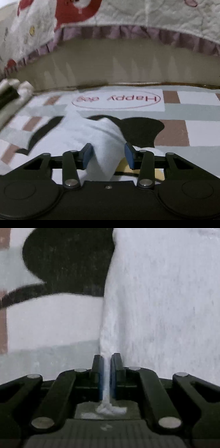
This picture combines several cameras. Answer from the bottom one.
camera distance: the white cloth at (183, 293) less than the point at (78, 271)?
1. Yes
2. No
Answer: 1. Yes
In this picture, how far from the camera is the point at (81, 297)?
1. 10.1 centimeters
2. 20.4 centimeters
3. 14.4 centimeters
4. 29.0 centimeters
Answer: 2. 20.4 centimeters
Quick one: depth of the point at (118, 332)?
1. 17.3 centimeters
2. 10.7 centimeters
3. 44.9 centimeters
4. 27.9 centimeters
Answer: 1. 17.3 centimeters
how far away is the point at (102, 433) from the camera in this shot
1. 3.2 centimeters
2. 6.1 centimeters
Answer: 2. 6.1 centimeters
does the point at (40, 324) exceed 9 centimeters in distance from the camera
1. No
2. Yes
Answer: 2. Yes
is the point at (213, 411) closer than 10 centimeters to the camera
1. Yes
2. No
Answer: 1. Yes
